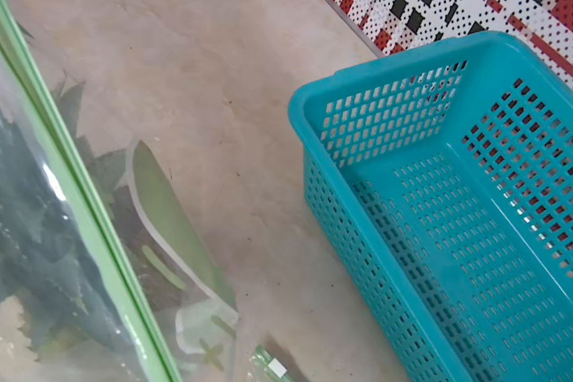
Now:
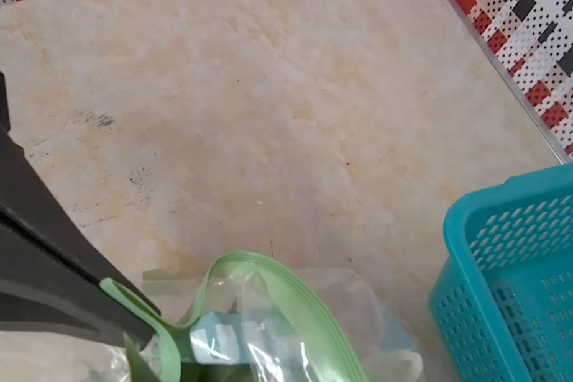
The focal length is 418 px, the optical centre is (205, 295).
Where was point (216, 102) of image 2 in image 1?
[113, 66]
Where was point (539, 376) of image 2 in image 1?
[399, 241]
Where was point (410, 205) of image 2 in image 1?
[284, 128]
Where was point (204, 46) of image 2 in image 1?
[99, 24]
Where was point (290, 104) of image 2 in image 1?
[177, 61]
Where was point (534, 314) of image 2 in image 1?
[391, 197]
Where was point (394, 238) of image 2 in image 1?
[273, 154]
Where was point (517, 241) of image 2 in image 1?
[362, 134]
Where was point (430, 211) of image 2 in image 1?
hidden
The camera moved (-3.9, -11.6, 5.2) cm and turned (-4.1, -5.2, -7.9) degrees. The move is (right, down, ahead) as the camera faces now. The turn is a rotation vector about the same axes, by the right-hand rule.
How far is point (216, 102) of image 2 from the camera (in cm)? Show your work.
Same point in image 1: (113, 66)
Lens distortion: small, but non-square pixels can throw off triangulation
Estimated depth ≈ 44.6 cm
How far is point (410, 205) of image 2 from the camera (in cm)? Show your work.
Same point in image 1: (284, 128)
Lens distortion: small, but non-square pixels can throw off triangulation
Estimated depth ≈ 41.2 cm
